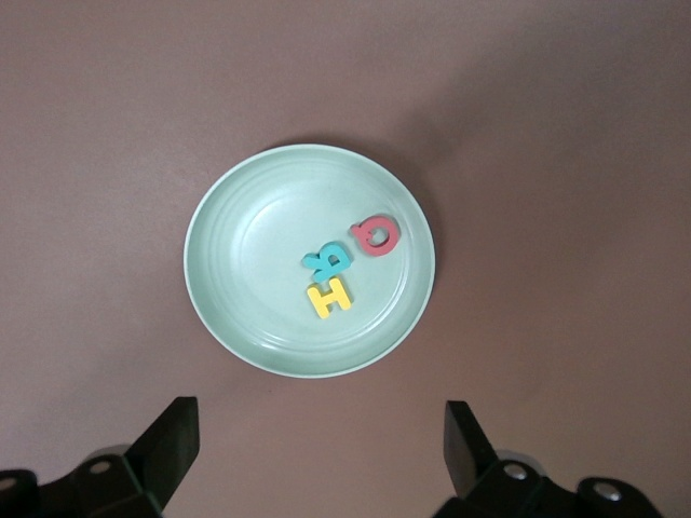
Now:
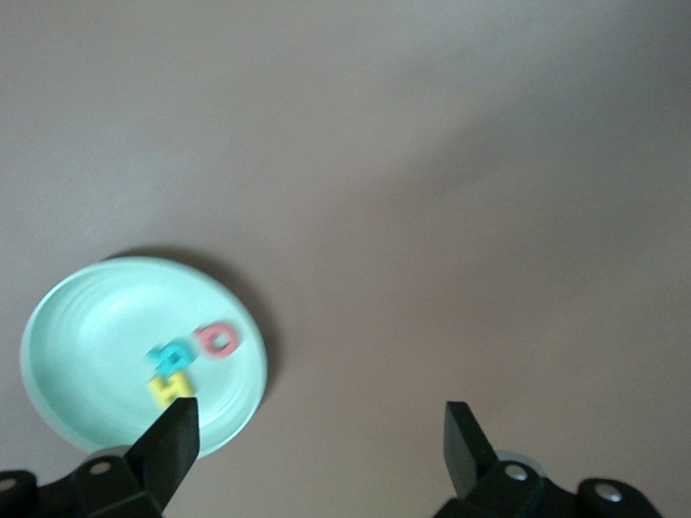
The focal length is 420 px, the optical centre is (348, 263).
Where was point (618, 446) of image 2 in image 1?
out of view
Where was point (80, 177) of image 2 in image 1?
[222, 65]
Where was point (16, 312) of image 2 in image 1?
[168, 228]
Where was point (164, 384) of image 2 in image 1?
[321, 293]
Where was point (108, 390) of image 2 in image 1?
[264, 304]
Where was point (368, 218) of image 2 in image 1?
[537, 73]
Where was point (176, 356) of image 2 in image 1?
[332, 260]
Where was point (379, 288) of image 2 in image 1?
[549, 157]
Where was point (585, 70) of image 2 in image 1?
out of view
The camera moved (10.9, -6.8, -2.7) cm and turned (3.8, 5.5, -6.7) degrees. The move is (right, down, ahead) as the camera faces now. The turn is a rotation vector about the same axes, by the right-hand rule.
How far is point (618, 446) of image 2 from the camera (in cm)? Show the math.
Same point in image 1: out of view, so can't triangulate
Estimated depth ≈ 46.3 cm
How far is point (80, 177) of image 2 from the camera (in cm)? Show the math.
Same point in image 1: (222, 65)
Lens distortion: small
Corrected for the turn = (222, 65) rotated by (-3.8, -5.5, 6.7) degrees = (204, 77)
Shift in x = 204 − 80 = 124 px
Pixels from centre = 204 − 348 = -144 px
Depth = (focal length × move right − pixels from centre × move ahead) / shift = (420 × 10.9 − (-144) × (-2.7)) / 124 = (4578 − 388.8) / 124 = 4189.2 / 124 = 33.8 cm
